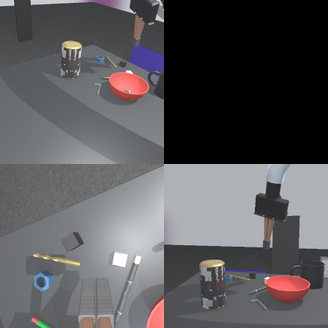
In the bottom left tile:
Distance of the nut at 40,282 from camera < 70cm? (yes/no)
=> Yes.
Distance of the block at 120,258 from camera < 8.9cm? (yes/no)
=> No.
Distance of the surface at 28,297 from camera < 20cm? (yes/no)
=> No.
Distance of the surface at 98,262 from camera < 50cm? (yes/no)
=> Yes.
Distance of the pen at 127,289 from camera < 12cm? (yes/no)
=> No.
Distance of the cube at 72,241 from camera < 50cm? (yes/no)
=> Yes.
